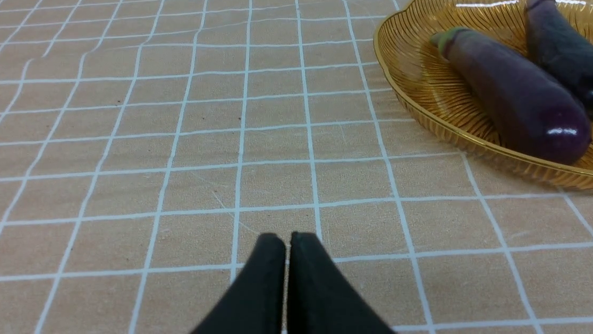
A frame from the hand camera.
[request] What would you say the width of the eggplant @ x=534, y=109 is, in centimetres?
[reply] It's about 4 centimetres across.
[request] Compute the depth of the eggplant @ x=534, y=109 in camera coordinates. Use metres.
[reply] Approximately 0.28 metres.
